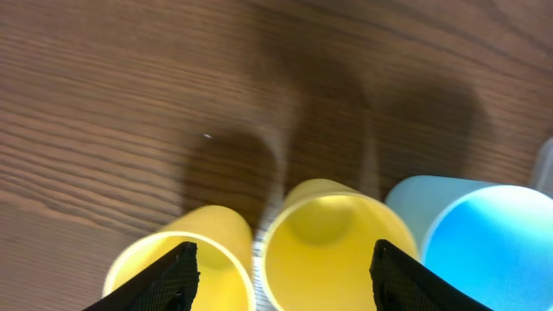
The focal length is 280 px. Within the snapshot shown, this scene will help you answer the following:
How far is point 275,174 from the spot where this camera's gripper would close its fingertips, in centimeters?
12.8

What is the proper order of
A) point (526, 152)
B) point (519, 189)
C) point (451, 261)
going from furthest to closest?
point (526, 152) → point (451, 261) → point (519, 189)

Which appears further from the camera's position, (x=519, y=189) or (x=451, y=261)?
(x=451, y=261)

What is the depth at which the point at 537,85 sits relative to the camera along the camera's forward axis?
212 millimetres

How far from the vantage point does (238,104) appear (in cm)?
21.7

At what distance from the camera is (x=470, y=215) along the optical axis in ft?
0.664

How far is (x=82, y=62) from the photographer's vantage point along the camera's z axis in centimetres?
21.6

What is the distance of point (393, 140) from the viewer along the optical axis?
21.8 cm

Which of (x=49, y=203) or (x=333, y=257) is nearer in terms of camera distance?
(x=333, y=257)

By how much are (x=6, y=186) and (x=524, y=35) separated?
42.2 cm

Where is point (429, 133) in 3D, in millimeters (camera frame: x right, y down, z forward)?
(117, -18, 217)

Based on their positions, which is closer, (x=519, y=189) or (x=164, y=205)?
(x=519, y=189)

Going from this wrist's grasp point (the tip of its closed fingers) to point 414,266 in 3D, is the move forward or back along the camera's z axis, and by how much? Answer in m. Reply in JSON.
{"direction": "back", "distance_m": 0.025}

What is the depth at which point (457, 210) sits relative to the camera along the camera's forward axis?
21.5 cm

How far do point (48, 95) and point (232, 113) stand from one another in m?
0.146

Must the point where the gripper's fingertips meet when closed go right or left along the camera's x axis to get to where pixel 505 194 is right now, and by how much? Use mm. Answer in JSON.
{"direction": "right", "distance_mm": 120}

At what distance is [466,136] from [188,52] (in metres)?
0.224

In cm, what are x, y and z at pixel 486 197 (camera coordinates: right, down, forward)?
(12.4, 2.5, 16.6)

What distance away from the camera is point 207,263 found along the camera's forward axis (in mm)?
226

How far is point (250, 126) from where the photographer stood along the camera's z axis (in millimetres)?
219

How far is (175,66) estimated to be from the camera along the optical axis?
0.706ft

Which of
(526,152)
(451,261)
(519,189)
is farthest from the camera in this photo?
(526,152)

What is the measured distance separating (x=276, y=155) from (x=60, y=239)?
192 mm

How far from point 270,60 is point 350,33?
0.063m

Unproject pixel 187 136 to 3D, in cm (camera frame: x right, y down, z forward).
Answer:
(-7.1, -1.5, 22.0)

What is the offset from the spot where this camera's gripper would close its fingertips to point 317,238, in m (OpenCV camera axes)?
(0.032, 0.032, 0.126)
